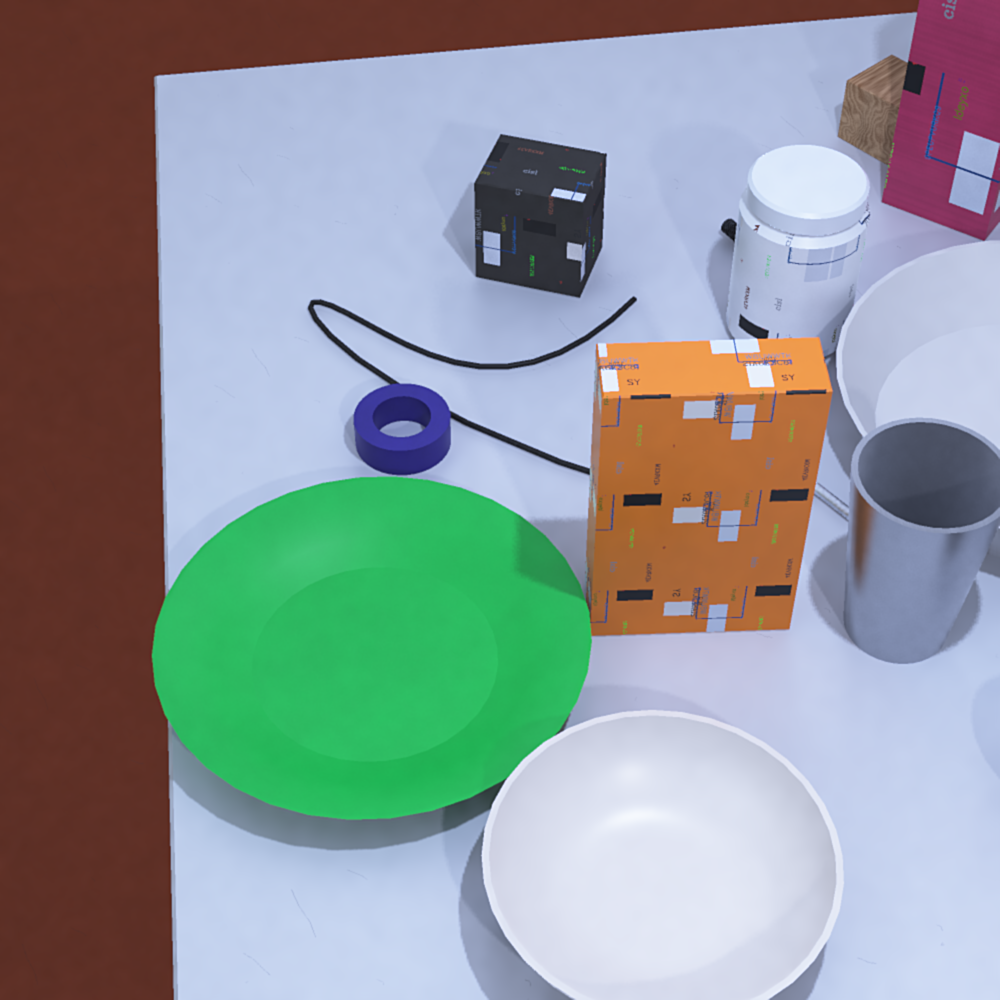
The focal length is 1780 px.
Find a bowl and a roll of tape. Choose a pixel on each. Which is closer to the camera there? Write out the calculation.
Bowl: at (662, 861), depth ≈ 79.5 cm
Roll of tape: at (407, 448), depth ≈ 95.3 cm
Compare the depths: 79.5 < 95.3
Closer to the camera: bowl
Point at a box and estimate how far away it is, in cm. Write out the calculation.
Position in the image: (539, 215)
Opposite edges: (525, 286), (551, 143)
Apparent span = √((551 - 525)² + (286 - 143)²) = 145 px
True span ≈ 8.6 cm
Depth = focal length · true span / apparent span = 1780 · 8.6 / 145 = 105.6 cm
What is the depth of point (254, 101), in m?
1.208
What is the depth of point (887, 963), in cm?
76.4
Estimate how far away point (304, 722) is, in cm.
84.8
